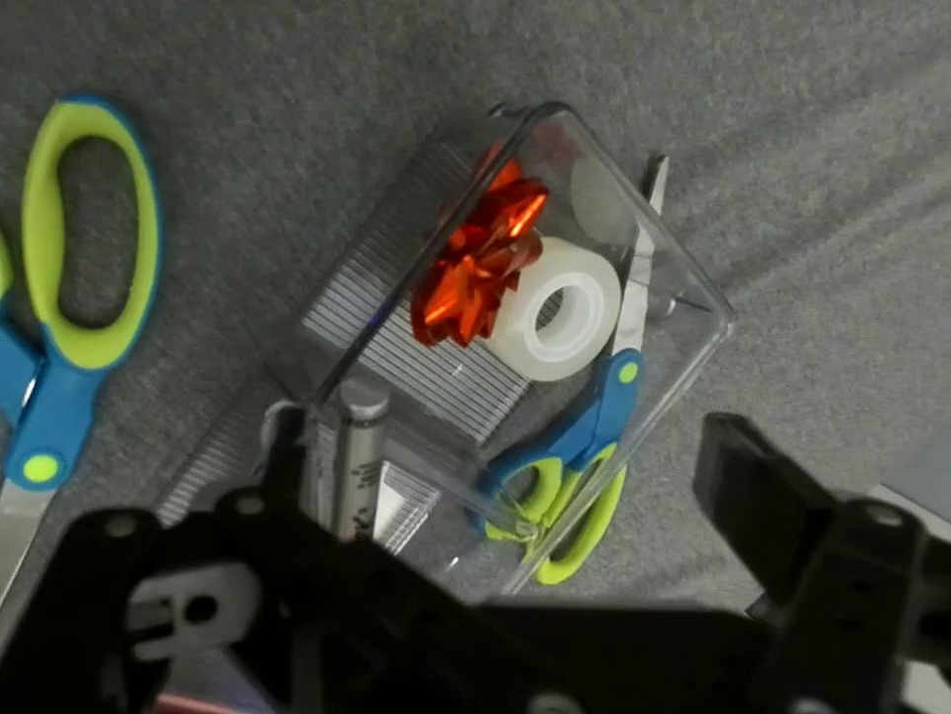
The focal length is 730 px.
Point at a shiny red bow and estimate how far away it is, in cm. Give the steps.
Position in the image: (495, 246)
Opposite edges: (429, 345), (540, 183)
Apparent span = sqrt((540 - 429)^2 + (345 - 183)^2) = 196 px
Real span: about 6.8 cm
Depth = focal length * real span / apparent span = 730 * 6.8 / 196 = 25.3 cm
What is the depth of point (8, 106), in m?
0.192
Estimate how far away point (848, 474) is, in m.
0.471
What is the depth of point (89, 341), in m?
0.222
